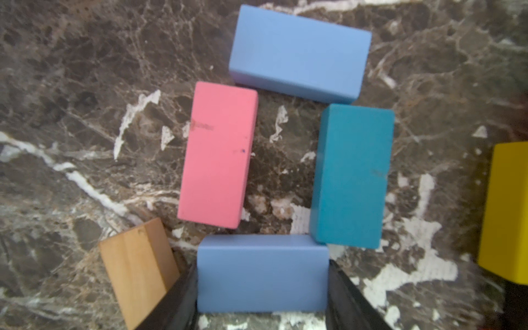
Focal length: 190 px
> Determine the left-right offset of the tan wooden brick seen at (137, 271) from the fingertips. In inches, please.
left: 2.3
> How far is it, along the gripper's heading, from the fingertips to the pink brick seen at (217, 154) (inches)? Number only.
0.6
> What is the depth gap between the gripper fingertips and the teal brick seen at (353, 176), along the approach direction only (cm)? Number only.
1.1
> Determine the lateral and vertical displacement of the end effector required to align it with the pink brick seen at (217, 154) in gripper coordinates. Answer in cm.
left: 2.1, then up: 5.4
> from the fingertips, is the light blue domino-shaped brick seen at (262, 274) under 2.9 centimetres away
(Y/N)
Y
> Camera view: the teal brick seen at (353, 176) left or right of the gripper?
right
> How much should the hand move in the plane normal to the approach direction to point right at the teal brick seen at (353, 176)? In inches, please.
right: 1.6, then up: 1.8
